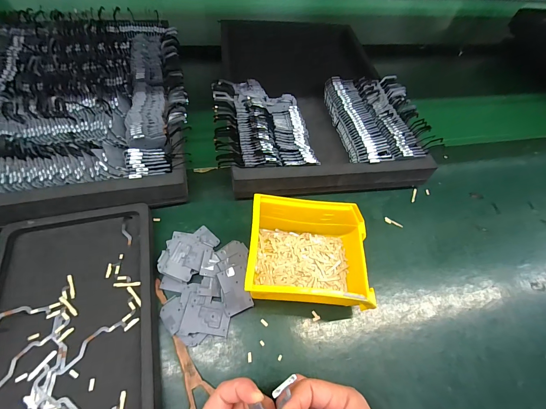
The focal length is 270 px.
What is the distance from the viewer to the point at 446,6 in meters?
0.922

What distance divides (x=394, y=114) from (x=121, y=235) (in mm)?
425

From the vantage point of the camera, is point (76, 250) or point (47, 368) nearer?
point (47, 368)

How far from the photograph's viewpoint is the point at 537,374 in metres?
0.287

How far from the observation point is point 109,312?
271 mm

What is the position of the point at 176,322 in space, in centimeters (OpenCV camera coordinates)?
(-10.1, 12.4, 27.8)

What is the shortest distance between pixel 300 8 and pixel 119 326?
124.9 centimetres

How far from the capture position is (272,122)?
0.390 m

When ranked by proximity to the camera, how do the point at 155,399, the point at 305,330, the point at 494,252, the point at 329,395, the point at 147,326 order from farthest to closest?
the point at 494,252
the point at 305,330
the point at 147,326
the point at 155,399
the point at 329,395

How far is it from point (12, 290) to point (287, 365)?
29.4cm

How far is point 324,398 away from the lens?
0.209 m

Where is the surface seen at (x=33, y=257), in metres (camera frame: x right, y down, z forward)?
(-0.262, 0.058, 0.291)

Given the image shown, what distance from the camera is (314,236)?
1.135 ft

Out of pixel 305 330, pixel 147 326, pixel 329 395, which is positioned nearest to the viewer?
pixel 329 395

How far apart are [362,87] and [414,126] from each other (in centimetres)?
11.3

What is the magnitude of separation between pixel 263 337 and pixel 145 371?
11.5cm

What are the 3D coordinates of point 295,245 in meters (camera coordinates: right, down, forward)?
(0.028, 0.051, 0.336)

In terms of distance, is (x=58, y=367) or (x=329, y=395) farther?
(x=58, y=367)

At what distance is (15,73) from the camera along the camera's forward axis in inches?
15.77

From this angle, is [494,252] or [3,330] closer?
[3,330]

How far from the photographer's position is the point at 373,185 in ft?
1.245

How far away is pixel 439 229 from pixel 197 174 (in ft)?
1.161

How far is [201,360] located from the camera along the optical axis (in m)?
0.269
